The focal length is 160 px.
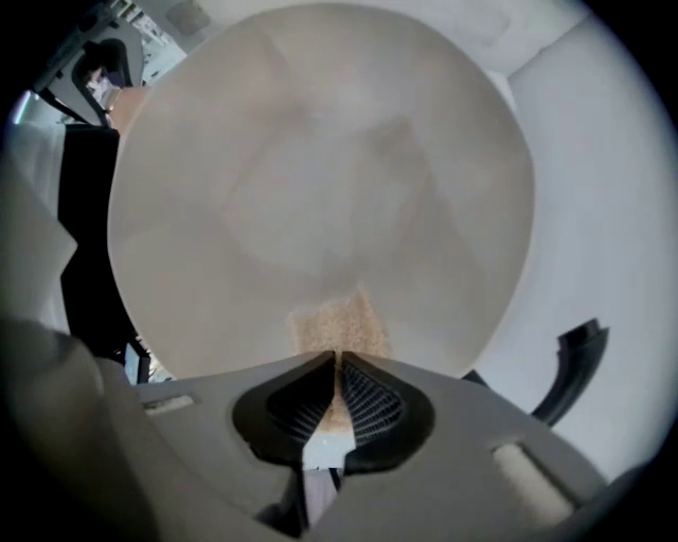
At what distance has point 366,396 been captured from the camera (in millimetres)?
72

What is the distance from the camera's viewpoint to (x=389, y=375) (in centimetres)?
6.8

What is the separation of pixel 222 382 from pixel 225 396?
13 millimetres

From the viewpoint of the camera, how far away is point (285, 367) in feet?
0.249

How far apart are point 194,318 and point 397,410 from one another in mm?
191

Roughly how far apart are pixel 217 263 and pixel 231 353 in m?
0.087

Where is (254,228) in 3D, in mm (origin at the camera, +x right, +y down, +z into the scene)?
(-76, -38, 129)

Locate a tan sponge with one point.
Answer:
(337, 323)

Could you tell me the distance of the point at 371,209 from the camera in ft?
0.411

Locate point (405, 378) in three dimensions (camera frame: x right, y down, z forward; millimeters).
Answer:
(30, 51, 64)

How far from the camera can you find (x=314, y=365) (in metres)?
0.081

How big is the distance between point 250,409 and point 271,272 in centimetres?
10.4

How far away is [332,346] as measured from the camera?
114mm

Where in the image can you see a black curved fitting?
(572, 361)

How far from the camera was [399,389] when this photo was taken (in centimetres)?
5.6

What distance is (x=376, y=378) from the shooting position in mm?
67
